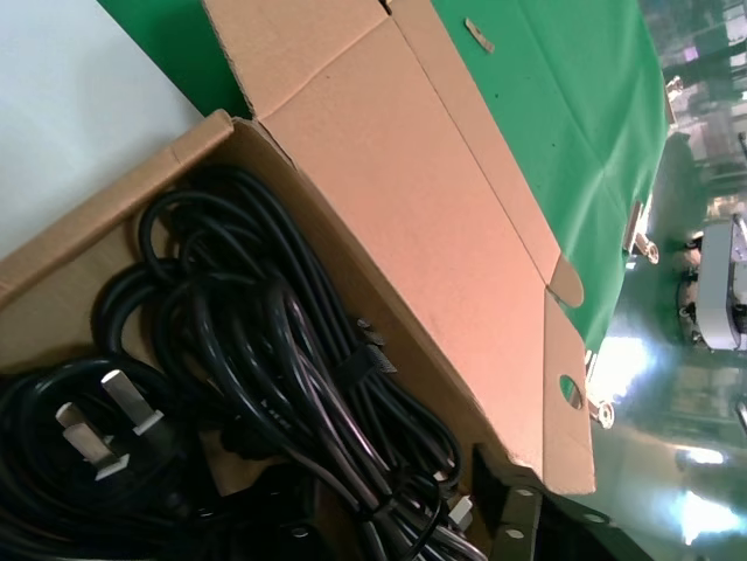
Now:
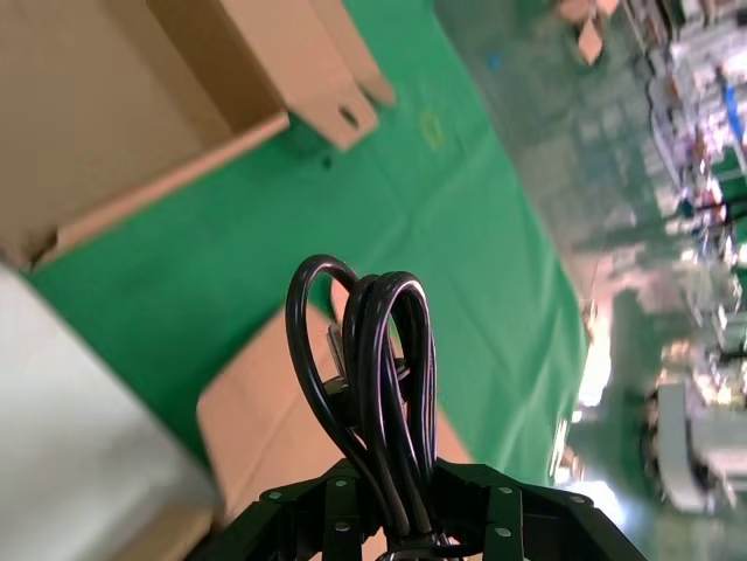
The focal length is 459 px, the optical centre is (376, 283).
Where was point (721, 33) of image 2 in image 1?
out of view
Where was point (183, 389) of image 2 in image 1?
[181, 23]
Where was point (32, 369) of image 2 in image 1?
out of view
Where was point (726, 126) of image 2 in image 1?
out of view
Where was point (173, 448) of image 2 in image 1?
[177, 94]
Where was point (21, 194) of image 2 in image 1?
out of view
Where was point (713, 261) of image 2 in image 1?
out of view
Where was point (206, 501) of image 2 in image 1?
hidden
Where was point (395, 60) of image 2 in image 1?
out of view
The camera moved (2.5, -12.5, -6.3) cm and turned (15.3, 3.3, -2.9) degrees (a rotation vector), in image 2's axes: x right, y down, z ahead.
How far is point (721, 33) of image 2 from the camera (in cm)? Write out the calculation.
In image 1: out of view, so can't triangulate
Estimated depth ~ 515.3 cm
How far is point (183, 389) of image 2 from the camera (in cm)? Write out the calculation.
In image 1: (181, 23)
Lens distortion: small
Corrected for the turn = (181, 23) rotated by (-15.3, -3.3, 2.9) degrees = (181, 154)
Disparity in y = 154 - 389 = -235 px
Pixels from centre = 154 - 283 = -129 px
Depth = (focal length * move down - pixels from centre * move ahead) / disparity = (459 * (-12.5) - (-129) * (-6.3)) / (-235) = (-5737.5 - 812.7) / (-235) = -6550.2 / (-235) = 27.9 cm
